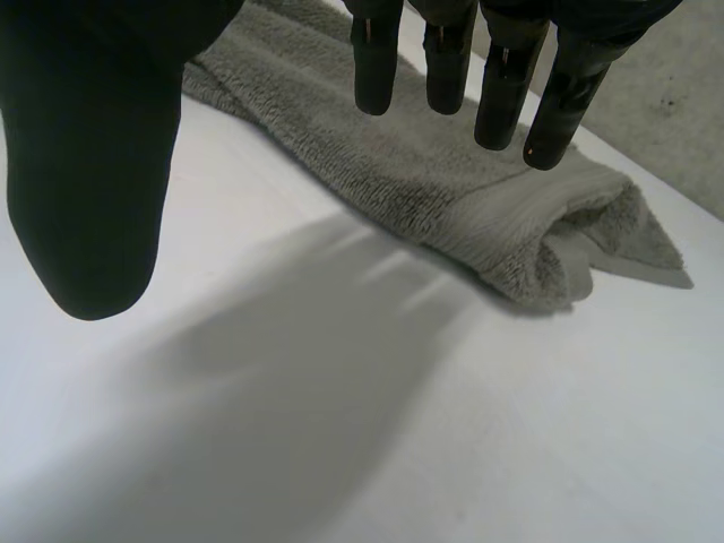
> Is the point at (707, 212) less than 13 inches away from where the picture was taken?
No.
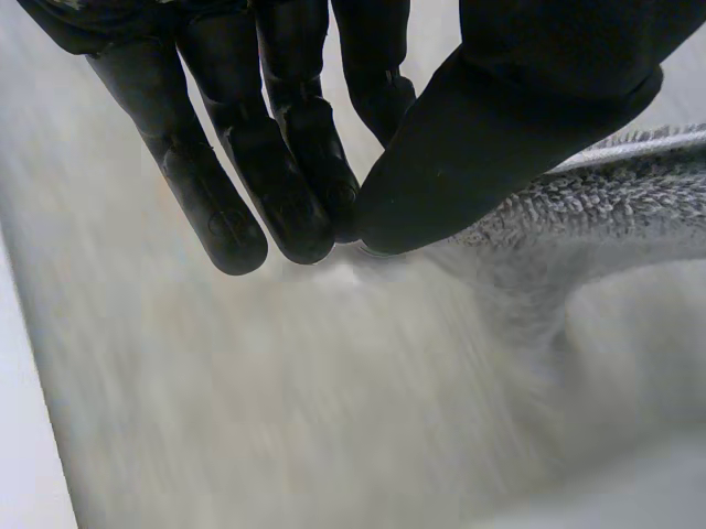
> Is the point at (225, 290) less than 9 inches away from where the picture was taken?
No.
